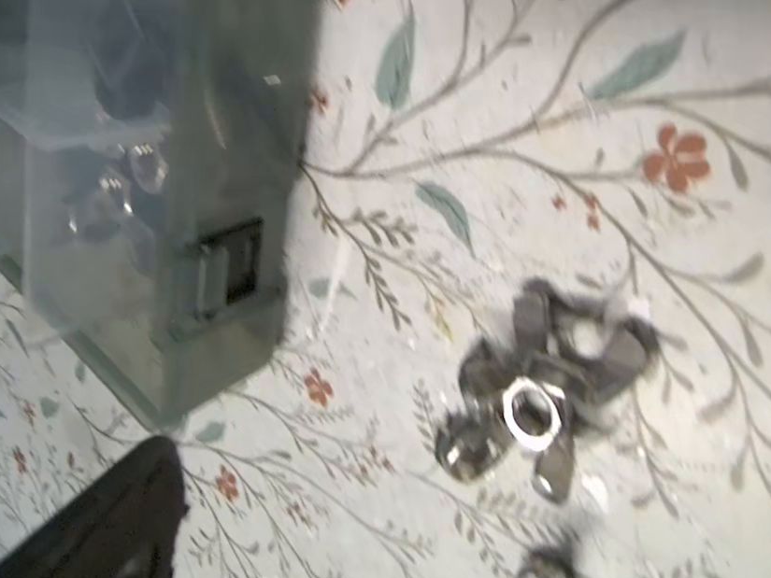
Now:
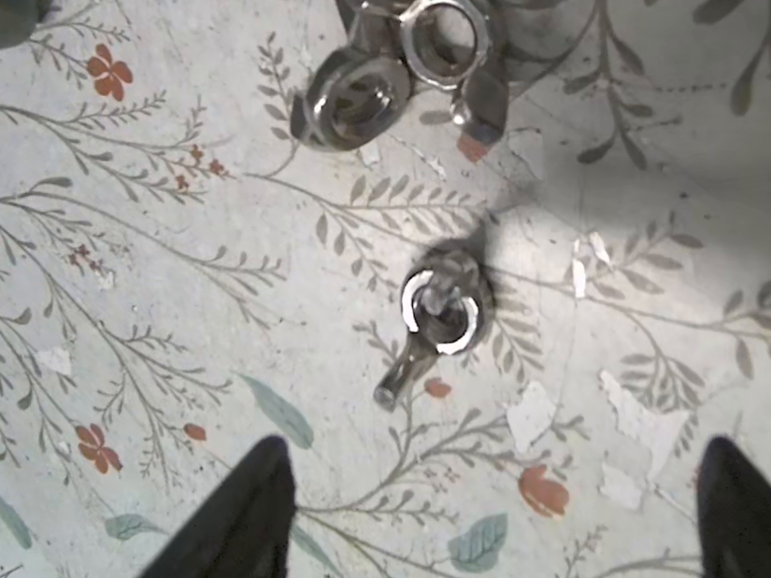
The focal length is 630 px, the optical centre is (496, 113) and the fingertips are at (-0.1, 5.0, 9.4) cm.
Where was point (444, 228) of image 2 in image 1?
[542, 536]
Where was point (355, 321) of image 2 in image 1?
out of view
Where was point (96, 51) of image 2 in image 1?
[310, 371]
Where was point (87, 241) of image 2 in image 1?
[299, 500]
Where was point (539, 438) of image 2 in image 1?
out of view
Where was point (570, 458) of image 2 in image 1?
out of view
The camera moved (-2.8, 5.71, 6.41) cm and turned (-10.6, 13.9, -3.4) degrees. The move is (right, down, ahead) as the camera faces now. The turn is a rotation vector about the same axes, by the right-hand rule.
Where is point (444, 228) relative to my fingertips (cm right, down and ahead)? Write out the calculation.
Match in image 1: (542, 536)
Lens distortion: small, but non-square pixels can throw off triangulation
Estimated depth ≈ 13.7 cm
Right of the camera ≈ -1.1 cm
Down from the camera ≈ 2.3 cm
Offset = (right, down, depth) − fingertips = (-1.1, 2.3, 13.7) − (-0.1, 5.0, 9.4) = (-1.0, -2.7, 4.3) cm
Between the fingers? no
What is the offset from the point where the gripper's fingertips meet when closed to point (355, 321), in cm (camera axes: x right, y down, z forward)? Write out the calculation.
Match in image 1: out of view, so can't triangulate
Estimated depth ≈ 15.2 cm
Right of the camera ≈ -3.4 cm
Down from the camera ≈ 4.7 cm
Offset = (right, down, depth) − fingertips = (-3.4, 4.7, 15.2) − (-0.1, 5.0, 9.4) = (-3.3, -0.3, 5.8) cm
Between the fingers? no
